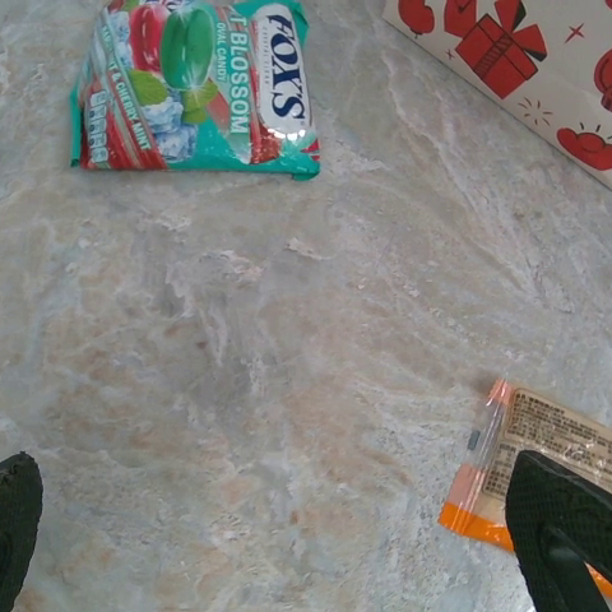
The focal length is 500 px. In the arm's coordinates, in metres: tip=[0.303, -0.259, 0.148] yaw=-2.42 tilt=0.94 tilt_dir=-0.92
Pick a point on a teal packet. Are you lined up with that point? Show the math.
Teal packet: at (195, 87)
Spot straight below the gripper: (243, 522)
Error right in the image ≈ -0.034 m
Error up in the image ≈ 0.228 m
Image right, in the arm's axes = (cos(yaw), sin(yaw)) = (cos(-2.42), sin(-2.42)) = (-0.751, -0.661)
Image up, in the arm's axes = (-sin(yaw), cos(yaw)) = (0.661, -0.751)
Move = error right × image right + error up × image up = -0.034 × (-0.751, -0.661) + 0.228 × (0.661, -0.751) = (0.176, -0.149) m
New position = tip + move = (0.303, -0.259) + (0.176, -0.149) = (0.479, -0.408) m
Length of the move = √(0.176² + (-0.149)²) = 0.231 m
Lined up (within 0.02 m)? 0.231 ≥ 0.02, so no
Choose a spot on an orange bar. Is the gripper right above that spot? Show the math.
Orange bar: at (582, 459)
Spot straight below the gripper: (243, 522)
Error right in the image ≈ 0.157 m
Error up in the image ≈ 0.026 m
Image right, in the arm's axes = (cos(yaw), sin(yaw)) = (cos(-2.42), sin(-2.42)) = (-0.751, -0.661)
Image up, in the arm's axes = (-sin(yaw), cos(yaw)) = (0.661, -0.751)
Move = error right × image right + error up × image up = 0.157 × (-0.751, -0.661) + 0.026 × (0.661, -0.751) = (-0.101, -0.123) m
New position = tip + move = (0.303, -0.259) + (-0.101, -0.123) = (0.202, -0.382) m
Length of the move = √((-0.101)² + (-0.123)²) = 0.159 m
Lined up (within 0.02 m)? 0.159 ≥ 0.02, so no
